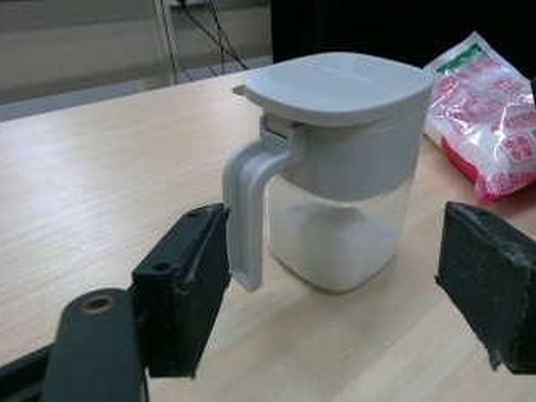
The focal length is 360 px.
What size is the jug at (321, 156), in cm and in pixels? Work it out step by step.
Physical size ≈ 12.9 cm
Edge pixels: (296, 273), (345, 52)
Size in the image = √((345 - 296)² + (273 - 52)²) = 226 px
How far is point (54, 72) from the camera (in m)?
1.40
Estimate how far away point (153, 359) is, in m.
0.07
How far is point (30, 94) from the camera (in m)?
1.40
